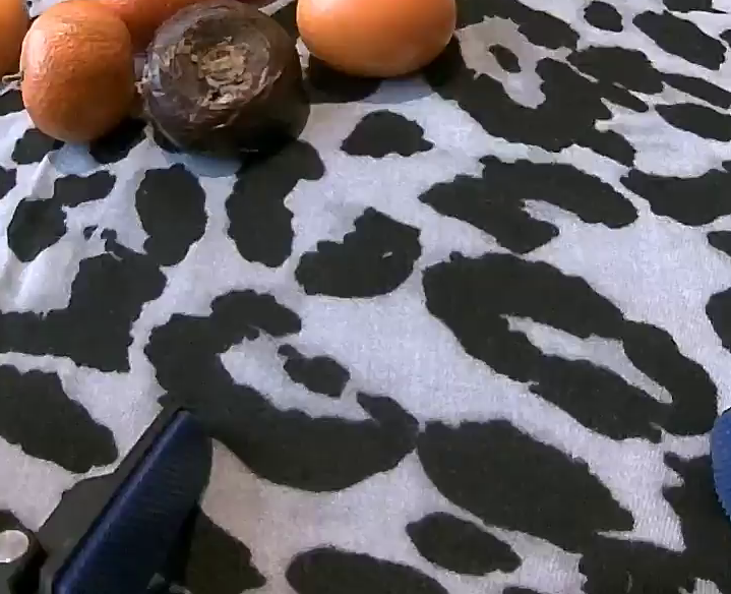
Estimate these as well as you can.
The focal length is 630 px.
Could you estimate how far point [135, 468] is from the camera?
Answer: I'd say 3.6 inches.
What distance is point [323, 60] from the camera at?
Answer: 6.2 inches.
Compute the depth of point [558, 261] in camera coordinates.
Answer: Close to 4.9 inches.
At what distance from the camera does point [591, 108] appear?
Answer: It's 5.7 inches away.
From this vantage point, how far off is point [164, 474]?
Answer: 3.8 inches from the camera.
